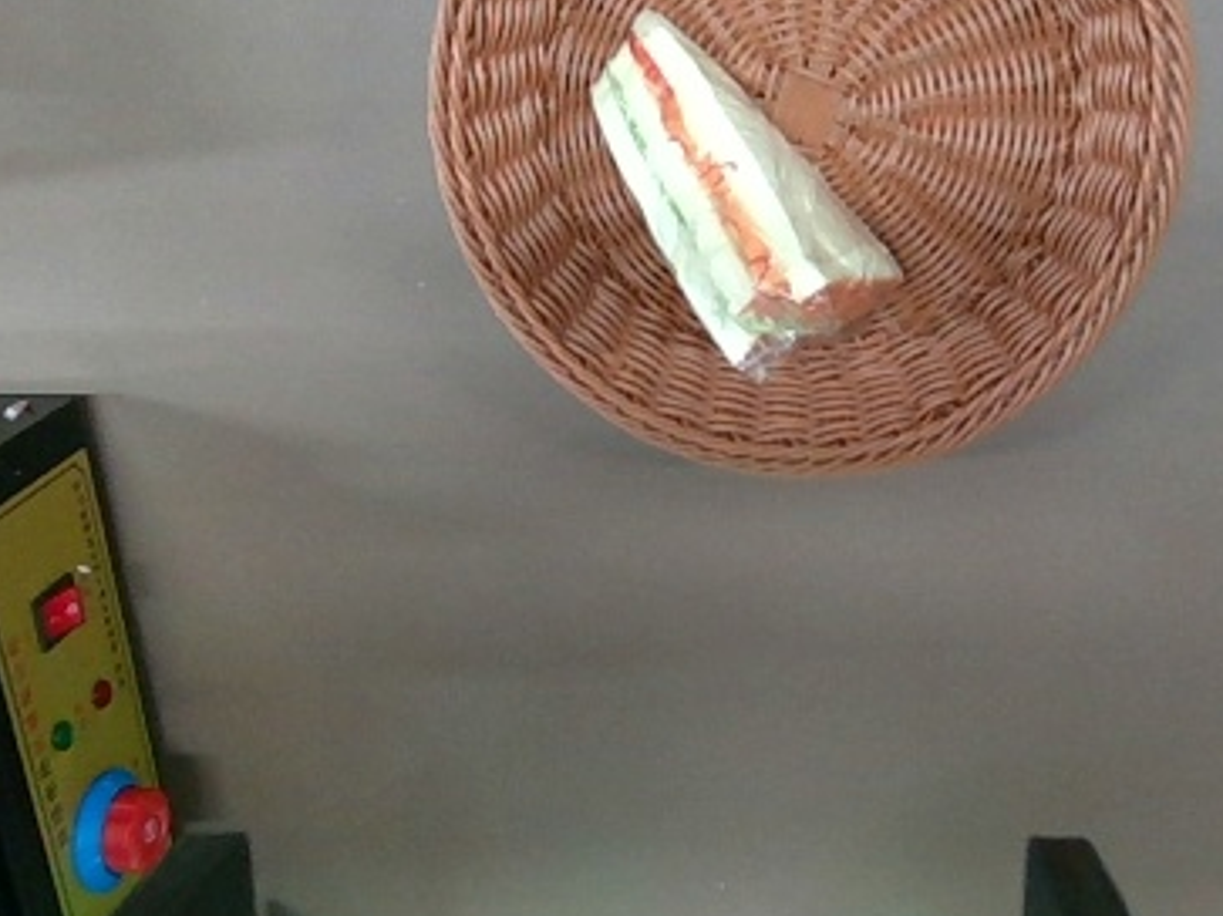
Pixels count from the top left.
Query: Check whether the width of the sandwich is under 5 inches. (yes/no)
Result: Yes.
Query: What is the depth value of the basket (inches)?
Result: 20.7 inches.
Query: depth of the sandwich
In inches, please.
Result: 18.7 inches.
